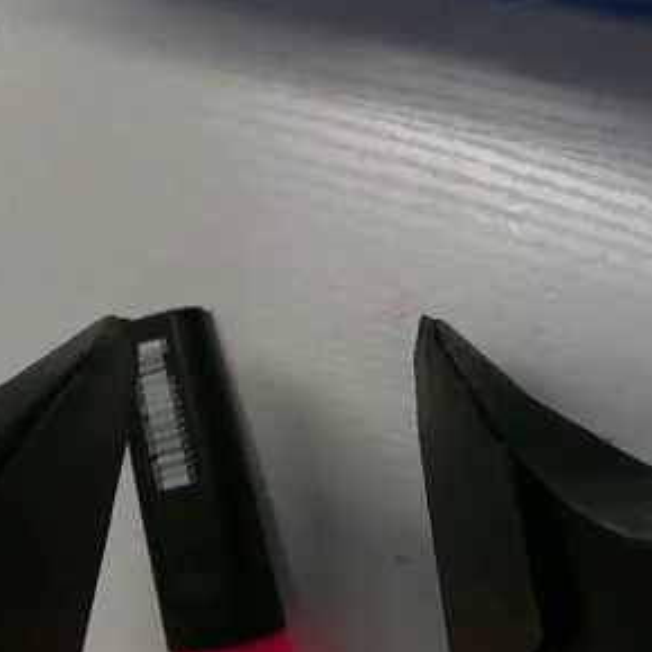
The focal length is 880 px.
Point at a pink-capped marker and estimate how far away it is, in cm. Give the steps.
Pixel: (216, 592)
Edge pixels: (151, 560), (263, 536)
Size in pixels = √((263 - 151)² + (560 - 536)²) = 115 px
Physical size ≈ 2.5 cm
Distance = focal length · physical size / size in pixels = 880 · 2.5 / 115 = 19.1 cm
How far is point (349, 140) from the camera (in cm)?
19.6
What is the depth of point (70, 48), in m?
0.22
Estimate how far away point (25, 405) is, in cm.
10.4
